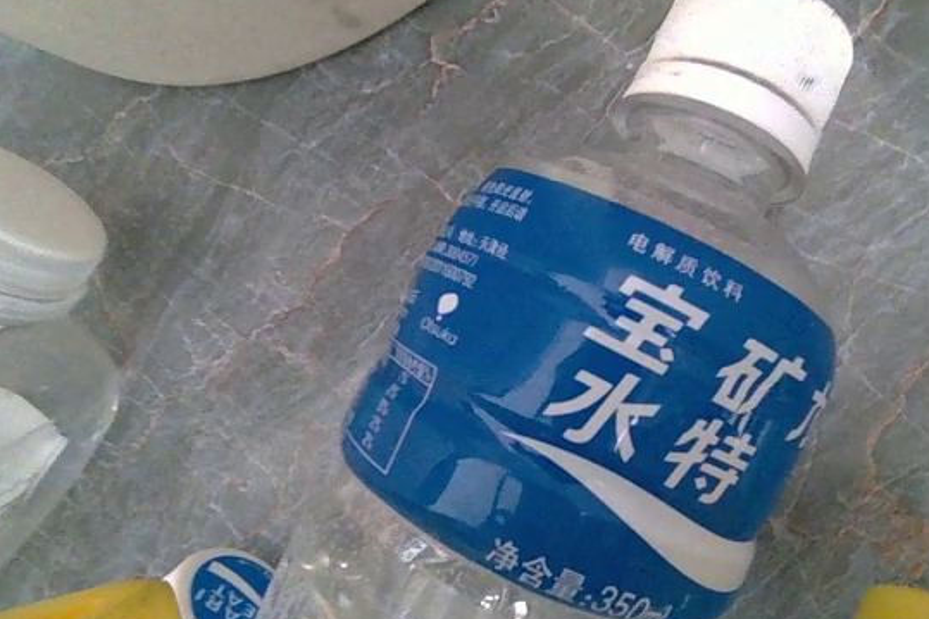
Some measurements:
Q: Determine, in the wrist camera frame, whether the TCP must shift up or down to point straight at the blue-labelled bottle at (x=583, y=418).
A: down
B: up
A: B: up
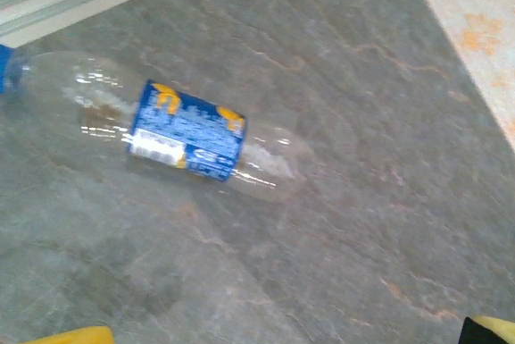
Q: Determine, in the wrist camera frame, whether the TCP must shift up or down to point straight at the blue-labelled bottle at (x=94, y=104).
A: up
B: down
A: A: up
